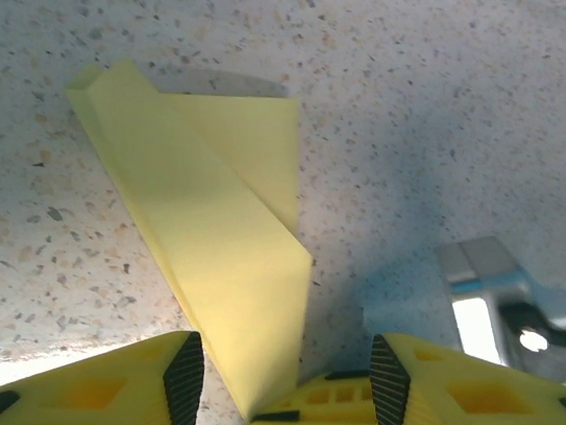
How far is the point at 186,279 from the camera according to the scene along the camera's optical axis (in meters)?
0.145

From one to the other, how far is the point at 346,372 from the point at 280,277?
6.4 centimetres

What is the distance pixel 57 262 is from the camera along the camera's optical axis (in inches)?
5.15

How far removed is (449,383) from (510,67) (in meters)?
0.225

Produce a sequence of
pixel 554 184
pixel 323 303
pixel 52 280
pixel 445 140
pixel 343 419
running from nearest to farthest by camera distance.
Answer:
1. pixel 52 280
2. pixel 343 419
3. pixel 323 303
4. pixel 445 140
5. pixel 554 184

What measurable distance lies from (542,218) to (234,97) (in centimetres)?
23.8

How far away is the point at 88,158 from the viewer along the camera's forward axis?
130mm

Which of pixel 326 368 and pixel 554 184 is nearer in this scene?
pixel 326 368

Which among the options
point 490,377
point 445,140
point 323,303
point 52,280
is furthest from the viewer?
point 445,140

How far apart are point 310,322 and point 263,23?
12.9cm

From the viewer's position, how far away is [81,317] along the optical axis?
0.451ft

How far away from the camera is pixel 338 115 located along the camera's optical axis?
177 millimetres

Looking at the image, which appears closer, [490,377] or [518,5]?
[490,377]

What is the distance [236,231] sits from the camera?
0.498ft

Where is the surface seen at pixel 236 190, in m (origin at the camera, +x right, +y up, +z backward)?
(-0.017, 0.008, -0.150)

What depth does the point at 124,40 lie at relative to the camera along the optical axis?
13.0 centimetres

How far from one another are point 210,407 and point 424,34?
196mm

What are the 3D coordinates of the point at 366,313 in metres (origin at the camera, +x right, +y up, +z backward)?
(0.042, -0.051, -0.205)

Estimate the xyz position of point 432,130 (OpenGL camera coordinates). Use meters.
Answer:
(0.077, 0.042, -0.208)

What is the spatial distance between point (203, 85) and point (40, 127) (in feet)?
0.181

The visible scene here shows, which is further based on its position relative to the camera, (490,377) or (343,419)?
(343,419)

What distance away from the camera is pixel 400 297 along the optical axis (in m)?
0.216

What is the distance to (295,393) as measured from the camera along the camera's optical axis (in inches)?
7.19
